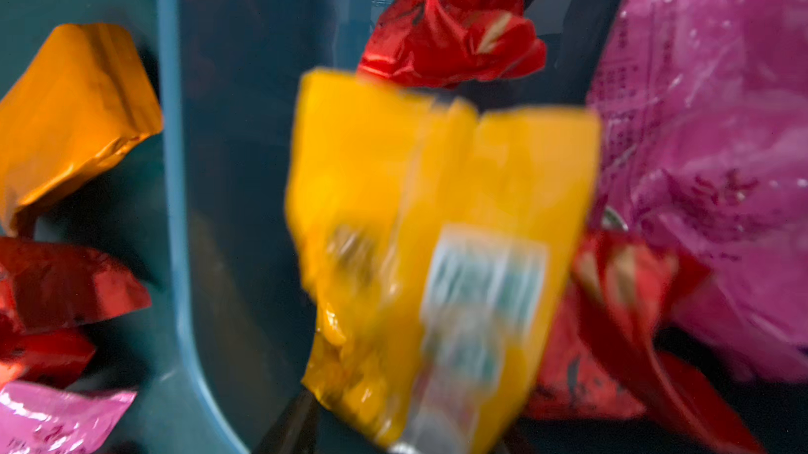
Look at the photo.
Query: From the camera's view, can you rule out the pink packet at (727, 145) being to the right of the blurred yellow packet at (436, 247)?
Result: no
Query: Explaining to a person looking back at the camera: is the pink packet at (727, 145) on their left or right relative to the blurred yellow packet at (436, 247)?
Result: left
